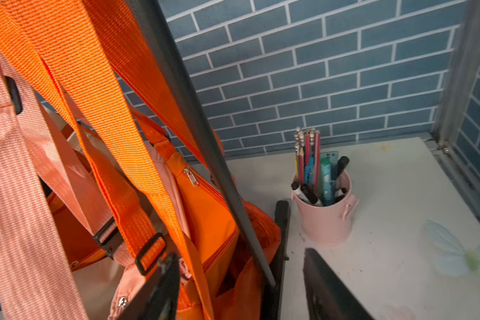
the pink pen cup at (325, 219) left/right of gripper = right
the pink pen cup at (325, 219) forward offset from the jaw tips along the tool axis = 19 centimeters
